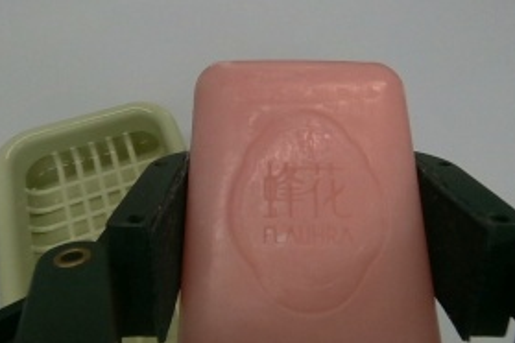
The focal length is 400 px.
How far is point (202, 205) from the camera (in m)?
0.08
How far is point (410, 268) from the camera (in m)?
0.08
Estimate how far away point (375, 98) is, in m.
0.09
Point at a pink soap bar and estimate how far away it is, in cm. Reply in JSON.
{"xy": [307, 295], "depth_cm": 7.5}
